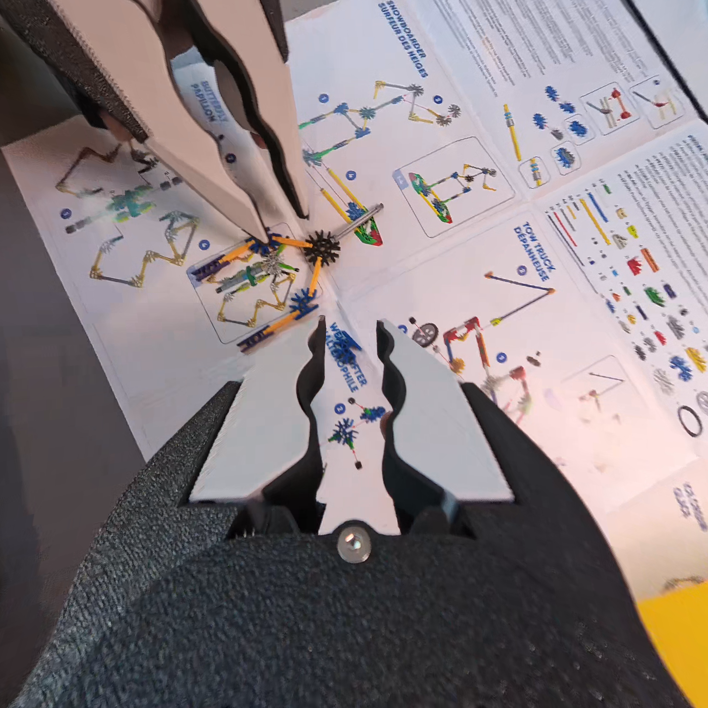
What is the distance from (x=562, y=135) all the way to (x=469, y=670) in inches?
11.14

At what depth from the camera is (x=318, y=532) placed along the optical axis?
0.566 feet

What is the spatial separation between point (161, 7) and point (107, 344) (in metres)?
0.166

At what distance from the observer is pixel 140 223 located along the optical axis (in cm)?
18.7

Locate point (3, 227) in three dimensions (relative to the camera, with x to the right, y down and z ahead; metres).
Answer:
(-0.216, -0.078, 0.184)

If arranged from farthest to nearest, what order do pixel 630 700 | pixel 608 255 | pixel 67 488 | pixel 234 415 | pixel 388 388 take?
pixel 608 255, pixel 67 488, pixel 388 388, pixel 234 415, pixel 630 700

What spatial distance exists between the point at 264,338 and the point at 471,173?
6.85 inches

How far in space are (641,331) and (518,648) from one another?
0.750 feet

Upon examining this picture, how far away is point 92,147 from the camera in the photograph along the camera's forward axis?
191 mm

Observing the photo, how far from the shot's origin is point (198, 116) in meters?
0.196

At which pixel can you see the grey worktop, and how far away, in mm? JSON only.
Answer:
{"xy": [49, 383], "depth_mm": 175}

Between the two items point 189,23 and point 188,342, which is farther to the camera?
point 188,342

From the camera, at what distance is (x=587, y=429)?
184 mm

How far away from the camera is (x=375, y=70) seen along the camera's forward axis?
20.3 cm

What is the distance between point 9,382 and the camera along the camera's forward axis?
17.5 centimetres

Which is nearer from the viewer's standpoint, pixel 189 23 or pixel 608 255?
pixel 189 23

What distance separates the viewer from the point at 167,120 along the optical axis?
0.391 ft

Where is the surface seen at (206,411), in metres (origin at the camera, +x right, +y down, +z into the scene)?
(-0.042, 0.016, 0.084)
